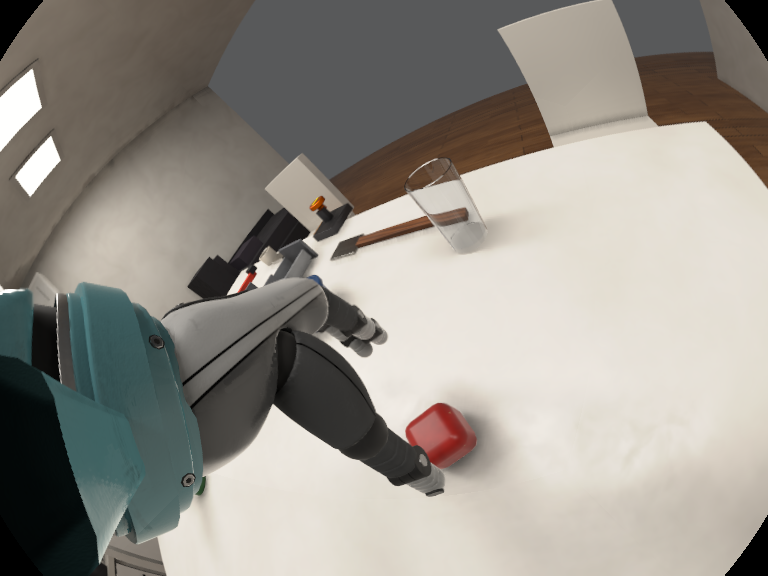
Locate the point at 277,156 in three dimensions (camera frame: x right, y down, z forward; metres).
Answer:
(-1.709, -2.110, 3.729)

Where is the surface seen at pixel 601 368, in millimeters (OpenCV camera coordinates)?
(186, 69, 170)

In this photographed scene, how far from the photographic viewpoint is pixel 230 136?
3119 millimetres

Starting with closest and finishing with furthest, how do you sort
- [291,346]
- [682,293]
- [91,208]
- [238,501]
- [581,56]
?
[291,346] < [682,293] < [238,501] < [581,56] < [91,208]

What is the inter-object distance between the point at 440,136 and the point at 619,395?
3.565 metres

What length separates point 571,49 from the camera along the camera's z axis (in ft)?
1.669

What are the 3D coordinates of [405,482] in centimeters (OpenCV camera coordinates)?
(1.0, 9.0, 10.2)

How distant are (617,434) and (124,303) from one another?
0.276 m

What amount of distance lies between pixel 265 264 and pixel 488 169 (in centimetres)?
96.3

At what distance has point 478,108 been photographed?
2.926m

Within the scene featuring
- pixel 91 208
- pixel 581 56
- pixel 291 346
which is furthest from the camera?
pixel 91 208

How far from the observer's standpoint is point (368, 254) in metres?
0.539

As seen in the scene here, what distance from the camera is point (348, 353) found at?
395 mm

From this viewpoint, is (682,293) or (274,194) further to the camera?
(274,194)

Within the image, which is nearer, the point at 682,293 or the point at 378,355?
the point at 682,293

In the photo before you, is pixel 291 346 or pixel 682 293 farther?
pixel 682 293

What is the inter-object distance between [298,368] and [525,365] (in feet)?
0.724

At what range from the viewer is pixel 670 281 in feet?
0.498

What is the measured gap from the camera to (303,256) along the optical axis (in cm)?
69.4

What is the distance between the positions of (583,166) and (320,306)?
425 millimetres

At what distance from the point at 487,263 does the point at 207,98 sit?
15.502 ft

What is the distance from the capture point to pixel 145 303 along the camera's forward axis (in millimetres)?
2255

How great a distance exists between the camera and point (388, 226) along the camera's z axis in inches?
21.97
